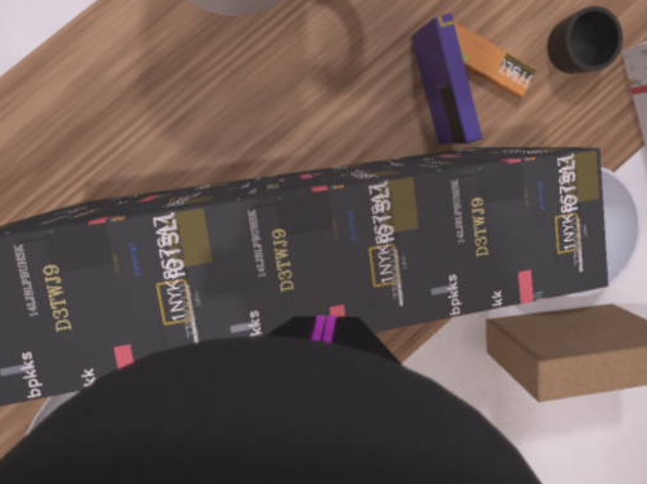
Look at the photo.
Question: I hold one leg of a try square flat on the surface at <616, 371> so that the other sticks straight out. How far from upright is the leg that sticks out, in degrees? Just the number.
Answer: 0

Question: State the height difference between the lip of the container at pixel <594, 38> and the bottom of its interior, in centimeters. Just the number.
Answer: 1.8

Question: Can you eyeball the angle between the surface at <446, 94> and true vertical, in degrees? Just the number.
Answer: 0

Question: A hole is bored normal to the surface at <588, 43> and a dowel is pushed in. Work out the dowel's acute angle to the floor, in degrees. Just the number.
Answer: 90

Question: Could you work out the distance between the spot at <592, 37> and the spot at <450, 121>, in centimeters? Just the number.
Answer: 12.4

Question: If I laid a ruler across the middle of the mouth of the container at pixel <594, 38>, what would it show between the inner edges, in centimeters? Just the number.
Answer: 3.3

